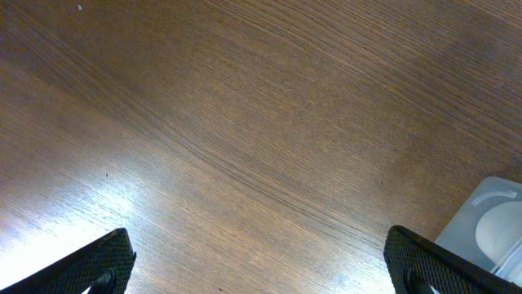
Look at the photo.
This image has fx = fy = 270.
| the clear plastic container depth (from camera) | 27.3 cm |
